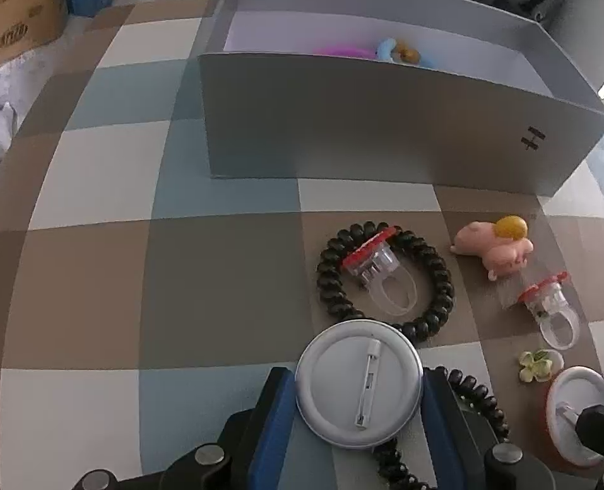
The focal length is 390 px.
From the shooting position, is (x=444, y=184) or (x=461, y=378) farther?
(x=444, y=184)

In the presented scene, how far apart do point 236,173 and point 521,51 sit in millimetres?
193

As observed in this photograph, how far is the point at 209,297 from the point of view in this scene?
0.139 meters

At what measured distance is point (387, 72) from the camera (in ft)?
0.408

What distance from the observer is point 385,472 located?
105 millimetres

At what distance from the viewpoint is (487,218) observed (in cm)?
17.0

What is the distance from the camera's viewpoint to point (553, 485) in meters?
0.054

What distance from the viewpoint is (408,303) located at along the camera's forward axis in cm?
14.2

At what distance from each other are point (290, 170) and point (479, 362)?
111 mm

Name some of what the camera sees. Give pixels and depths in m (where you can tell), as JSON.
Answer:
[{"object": "black spiral hair tie", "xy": [413, 465]}, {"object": "pink pig charm", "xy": [495, 245], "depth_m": 0.142}, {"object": "small green flower", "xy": [536, 364], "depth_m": 0.126}, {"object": "white round pin badge", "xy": [360, 380], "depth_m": 0.116}, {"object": "open grey box", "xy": [388, 140], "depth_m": 0.153}]

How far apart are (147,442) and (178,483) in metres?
0.053

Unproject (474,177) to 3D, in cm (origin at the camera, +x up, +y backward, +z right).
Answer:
(3.4, -17.2, 8.1)

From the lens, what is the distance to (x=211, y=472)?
69mm

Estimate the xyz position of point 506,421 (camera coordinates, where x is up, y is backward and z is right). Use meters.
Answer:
(-0.064, -0.117, 0.074)

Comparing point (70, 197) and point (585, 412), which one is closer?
point (585, 412)

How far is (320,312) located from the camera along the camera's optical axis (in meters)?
0.139

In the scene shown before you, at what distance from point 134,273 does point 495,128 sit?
157mm

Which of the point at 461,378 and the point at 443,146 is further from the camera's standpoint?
the point at 443,146
